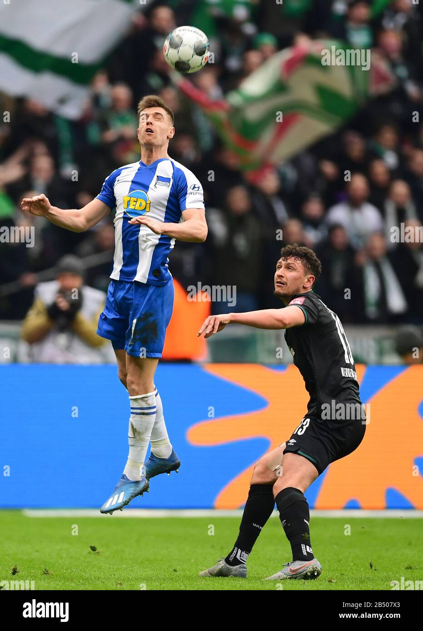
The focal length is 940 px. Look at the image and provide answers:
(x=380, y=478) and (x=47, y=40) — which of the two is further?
(x=47, y=40)

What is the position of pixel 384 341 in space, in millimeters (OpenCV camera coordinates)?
(1815, 270, 9922)

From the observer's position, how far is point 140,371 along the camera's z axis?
6.40m

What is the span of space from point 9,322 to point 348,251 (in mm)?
4180

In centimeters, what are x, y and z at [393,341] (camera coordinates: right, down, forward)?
(190, 27, 984)

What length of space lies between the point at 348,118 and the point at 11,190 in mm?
4718

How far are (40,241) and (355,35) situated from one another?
526 cm

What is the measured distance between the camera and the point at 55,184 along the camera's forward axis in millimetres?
11242

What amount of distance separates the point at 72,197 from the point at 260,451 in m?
4.12

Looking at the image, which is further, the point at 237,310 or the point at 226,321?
the point at 237,310

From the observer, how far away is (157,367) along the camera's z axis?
30.1ft

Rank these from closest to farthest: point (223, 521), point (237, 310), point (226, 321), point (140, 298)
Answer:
1. point (226, 321)
2. point (140, 298)
3. point (223, 521)
4. point (237, 310)

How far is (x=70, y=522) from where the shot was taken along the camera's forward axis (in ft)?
27.9

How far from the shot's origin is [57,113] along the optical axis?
12.4 metres

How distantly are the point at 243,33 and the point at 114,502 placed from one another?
8.40 meters

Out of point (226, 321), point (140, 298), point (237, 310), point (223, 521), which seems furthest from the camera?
point (237, 310)

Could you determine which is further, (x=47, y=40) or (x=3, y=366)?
(x=47, y=40)

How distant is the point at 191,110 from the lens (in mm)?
12148

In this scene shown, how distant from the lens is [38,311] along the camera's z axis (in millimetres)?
9375

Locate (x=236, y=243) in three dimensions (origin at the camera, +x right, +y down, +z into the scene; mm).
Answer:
(298, -865, 11273)

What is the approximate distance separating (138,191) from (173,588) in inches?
101

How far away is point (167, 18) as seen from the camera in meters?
12.2
